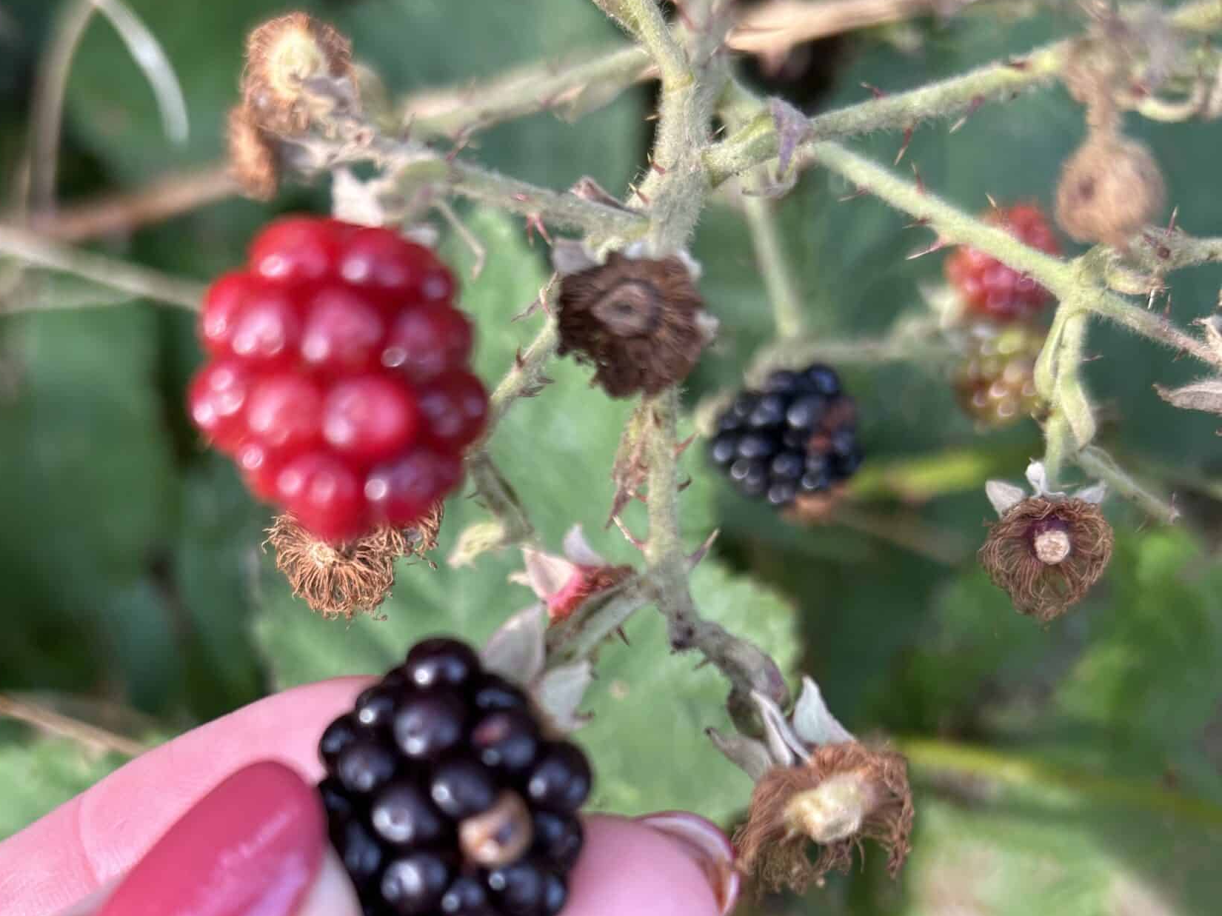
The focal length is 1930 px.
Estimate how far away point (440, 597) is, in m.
0.179
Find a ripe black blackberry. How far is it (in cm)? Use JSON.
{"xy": [449, 806], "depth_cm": 11.1}
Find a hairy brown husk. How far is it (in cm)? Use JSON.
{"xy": [800, 852], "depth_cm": 12.9}
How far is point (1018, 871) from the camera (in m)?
0.190
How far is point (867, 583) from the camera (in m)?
0.215
